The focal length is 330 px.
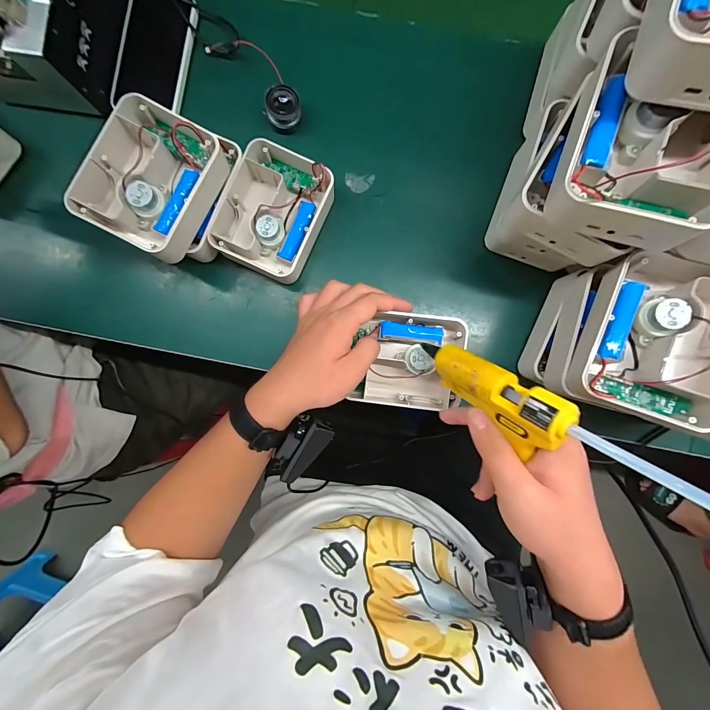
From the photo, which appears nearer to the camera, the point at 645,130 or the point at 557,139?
the point at 645,130

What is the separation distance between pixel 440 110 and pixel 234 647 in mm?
562

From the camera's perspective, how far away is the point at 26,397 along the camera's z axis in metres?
0.394

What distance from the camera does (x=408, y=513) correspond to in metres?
0.415

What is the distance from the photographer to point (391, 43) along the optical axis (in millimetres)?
395

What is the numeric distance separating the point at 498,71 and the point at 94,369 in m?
0.686

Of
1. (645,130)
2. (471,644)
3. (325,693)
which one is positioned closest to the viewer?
(325,693)

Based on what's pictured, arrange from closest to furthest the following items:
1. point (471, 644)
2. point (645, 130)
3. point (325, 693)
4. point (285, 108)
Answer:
point (325, 693), point (645, 130), point (471, 644), point (285, 108)

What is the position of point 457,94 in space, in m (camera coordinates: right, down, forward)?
(0.127, -0.323, 0.404)

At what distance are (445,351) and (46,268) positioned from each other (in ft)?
1.606

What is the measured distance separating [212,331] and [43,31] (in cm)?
31.1

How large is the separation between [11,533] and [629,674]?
29.68 inches

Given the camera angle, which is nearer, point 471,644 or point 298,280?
point 471,644

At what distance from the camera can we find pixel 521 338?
1.259 feet

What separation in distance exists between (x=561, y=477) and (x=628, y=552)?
1512mm

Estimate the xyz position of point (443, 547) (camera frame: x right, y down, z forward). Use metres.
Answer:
(0.105, 0.229, 0.386)

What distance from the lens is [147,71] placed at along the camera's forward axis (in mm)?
415

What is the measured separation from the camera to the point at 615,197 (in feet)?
0.759

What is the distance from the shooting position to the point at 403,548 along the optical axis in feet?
1.212

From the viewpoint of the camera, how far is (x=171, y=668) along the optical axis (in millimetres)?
197

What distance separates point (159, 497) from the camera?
13.12 inches

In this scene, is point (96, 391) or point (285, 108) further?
point (96, 391)

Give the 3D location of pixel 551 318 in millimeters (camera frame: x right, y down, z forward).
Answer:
(211, -40, 351)
